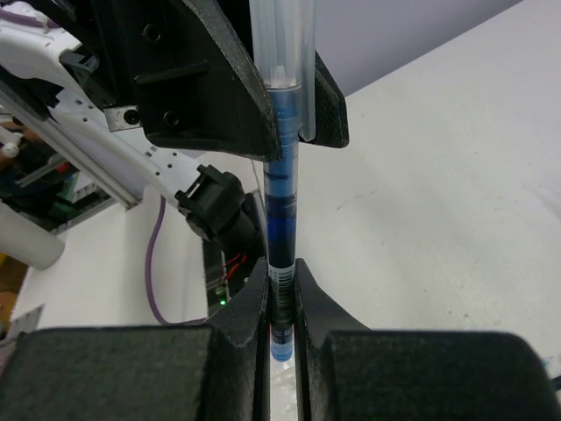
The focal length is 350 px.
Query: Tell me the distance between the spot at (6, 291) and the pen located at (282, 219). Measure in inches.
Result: 104 inches
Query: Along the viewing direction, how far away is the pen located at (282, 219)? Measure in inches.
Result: 4 inches
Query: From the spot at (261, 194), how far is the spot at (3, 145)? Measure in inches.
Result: 49 inches
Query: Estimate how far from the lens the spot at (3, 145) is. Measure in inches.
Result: 51 inches
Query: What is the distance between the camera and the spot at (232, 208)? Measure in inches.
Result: 19 inches
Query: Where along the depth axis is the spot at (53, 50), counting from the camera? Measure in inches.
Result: 11 inches
